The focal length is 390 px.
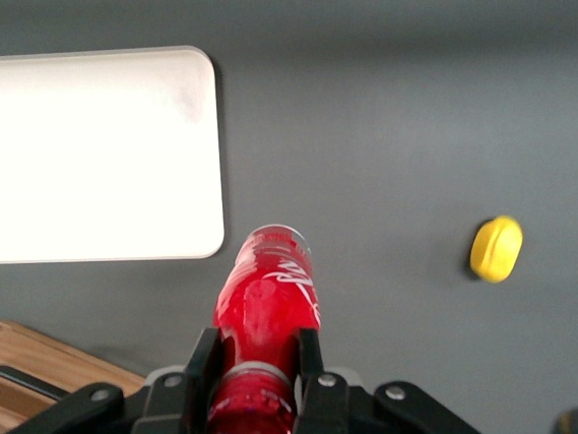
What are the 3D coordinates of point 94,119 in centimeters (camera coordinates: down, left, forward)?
(-12.8, 25.4, 50.3)

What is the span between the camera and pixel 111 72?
1.623 ft

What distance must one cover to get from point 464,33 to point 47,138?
0.554 m

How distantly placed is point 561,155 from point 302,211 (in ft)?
1.125

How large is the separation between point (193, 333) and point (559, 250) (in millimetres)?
511

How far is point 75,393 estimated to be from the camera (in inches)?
4.04

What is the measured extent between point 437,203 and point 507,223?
8.5 centimetres

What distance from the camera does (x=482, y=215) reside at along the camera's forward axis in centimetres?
52.2

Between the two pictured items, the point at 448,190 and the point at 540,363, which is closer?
the point at 448,190

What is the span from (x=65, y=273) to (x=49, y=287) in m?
0.032

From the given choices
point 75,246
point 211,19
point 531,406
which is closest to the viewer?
point 211,19

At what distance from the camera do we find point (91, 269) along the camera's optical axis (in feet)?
1.753

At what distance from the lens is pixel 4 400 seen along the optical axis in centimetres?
42.8

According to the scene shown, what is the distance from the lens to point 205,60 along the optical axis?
491 millimetres

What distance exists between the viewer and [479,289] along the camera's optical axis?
53.7cm

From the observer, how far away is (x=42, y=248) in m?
0.528

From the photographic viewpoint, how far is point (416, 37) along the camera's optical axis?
0.490 metres

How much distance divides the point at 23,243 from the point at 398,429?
58.5cm

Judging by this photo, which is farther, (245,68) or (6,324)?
(6,324)

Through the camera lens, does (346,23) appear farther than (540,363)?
No

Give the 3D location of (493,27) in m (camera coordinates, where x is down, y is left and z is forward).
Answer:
(-0.235, -0.254, 0.488)

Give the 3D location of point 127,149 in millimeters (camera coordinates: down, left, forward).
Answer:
(-88, 213, 509)

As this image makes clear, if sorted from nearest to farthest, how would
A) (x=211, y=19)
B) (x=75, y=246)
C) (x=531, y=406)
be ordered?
(x=211, y=19)
(x=75, y=246)
(x=531, y=406)
